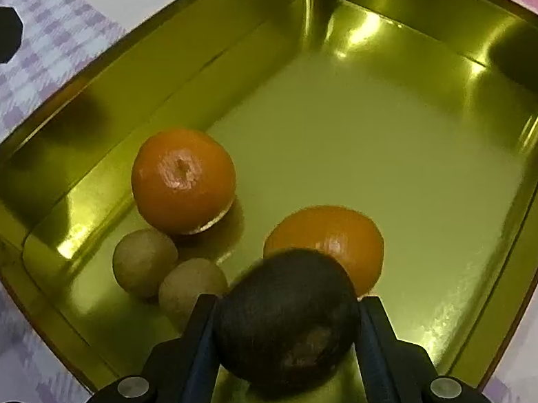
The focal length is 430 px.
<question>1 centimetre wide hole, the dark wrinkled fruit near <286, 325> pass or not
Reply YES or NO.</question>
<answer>NO</answer>
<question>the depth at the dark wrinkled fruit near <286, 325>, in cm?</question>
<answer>About 9.9 centimetres</answer>
